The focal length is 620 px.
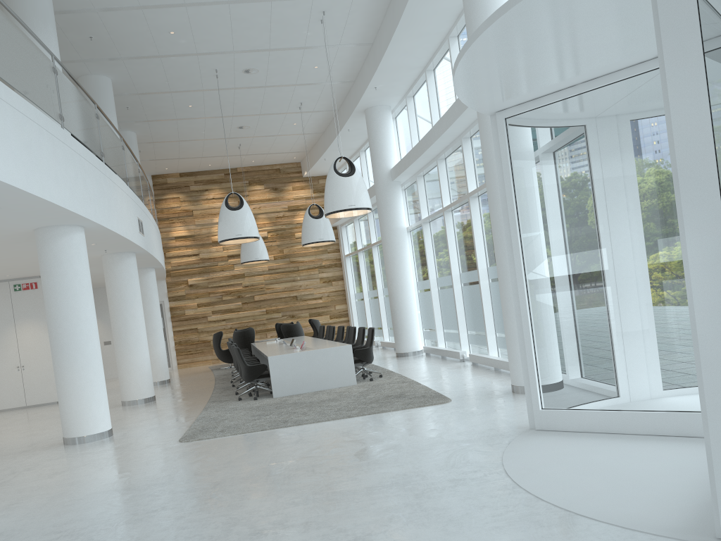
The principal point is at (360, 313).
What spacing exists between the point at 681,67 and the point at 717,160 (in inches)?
19.3

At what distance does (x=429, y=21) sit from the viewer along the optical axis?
1086 centimetres

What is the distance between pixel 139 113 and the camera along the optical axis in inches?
594

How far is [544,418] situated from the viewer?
6038 mm

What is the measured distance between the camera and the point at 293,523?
4.37 m

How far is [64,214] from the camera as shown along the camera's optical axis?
8105 mm

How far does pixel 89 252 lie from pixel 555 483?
10336mm

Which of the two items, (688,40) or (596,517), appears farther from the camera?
(596,517)

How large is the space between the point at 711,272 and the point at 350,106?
13651 mm

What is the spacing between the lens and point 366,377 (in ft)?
39.4

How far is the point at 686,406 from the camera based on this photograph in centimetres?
522

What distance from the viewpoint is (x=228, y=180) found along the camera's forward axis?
21.8m

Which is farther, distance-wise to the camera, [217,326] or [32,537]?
[217,326]

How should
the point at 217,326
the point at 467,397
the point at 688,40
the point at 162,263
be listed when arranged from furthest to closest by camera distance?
the point at 217,326
the point at 162,263
the point at 467,397
the point at 688,40

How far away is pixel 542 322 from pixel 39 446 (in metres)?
7.33

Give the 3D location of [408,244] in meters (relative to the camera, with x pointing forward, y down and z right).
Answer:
(16.18, -1.79, 1.25)

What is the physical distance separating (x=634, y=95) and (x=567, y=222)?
1.18 meters

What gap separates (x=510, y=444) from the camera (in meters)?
5.72

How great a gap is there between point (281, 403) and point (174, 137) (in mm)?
10402

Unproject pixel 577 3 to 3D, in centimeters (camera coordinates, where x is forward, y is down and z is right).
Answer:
(385, -192, 134)

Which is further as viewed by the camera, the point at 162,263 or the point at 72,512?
the point at 162,263

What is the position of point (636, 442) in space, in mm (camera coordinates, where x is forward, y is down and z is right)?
(5251, 1078, 2318)

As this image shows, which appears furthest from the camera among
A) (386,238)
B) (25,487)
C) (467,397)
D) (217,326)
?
(217,326)
